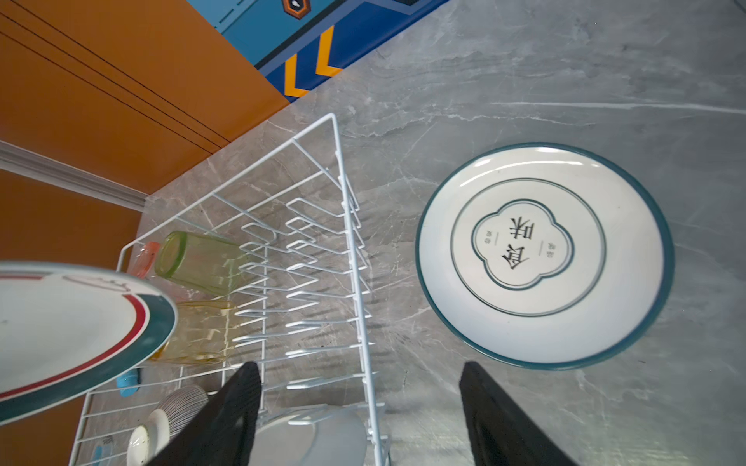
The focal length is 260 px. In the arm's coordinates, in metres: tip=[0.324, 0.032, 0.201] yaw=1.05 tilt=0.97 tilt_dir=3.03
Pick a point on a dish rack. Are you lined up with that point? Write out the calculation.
Dish rack: at (286, 209)
Where the gripper would land if it went straight down: (464, 352)
Error right in the picture ~ -0.257 m
Error up in the picture ~ 0.203 m
Picture right, in the arm's axes = (cos(yaw), sin(yaw)) = (cos(1.05), sin(1.05)) = (0.498, 0.867)
Picture up, in the arm's axes = (-sin(yaw), cos(yaw)) = (-0.867, 0.498)
Move = error right * picture right + error up * picture up = -0.257 * (0.498, 0.867) + 0.203 * (-0.867, 0.498) = (-0.304, -0.122) m
New position = tip + move = (0.324, 0.032) + (-0.304, -0.122) = (0.020, -0.090) m
Distance to move = sqrt((-0.304)**2 + (-0.122)**2) = 0.328 m
Lined up (within 0.02 m)? 0.328 >= 0.02, so no
